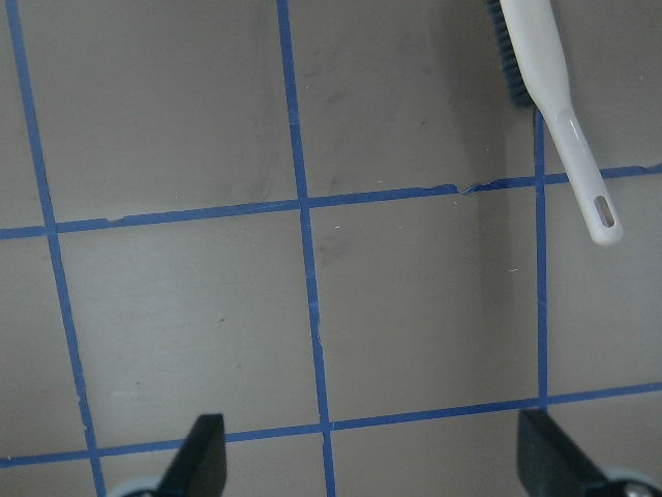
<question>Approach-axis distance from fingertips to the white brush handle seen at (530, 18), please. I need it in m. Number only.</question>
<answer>0.263</answer>
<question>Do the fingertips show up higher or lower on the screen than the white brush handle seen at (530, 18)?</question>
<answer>lower</answer>
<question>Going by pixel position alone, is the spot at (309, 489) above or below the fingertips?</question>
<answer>below</answer>
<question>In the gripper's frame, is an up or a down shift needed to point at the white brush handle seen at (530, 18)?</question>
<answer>up</answer>
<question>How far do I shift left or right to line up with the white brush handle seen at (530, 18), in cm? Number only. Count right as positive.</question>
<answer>15.3</answer>
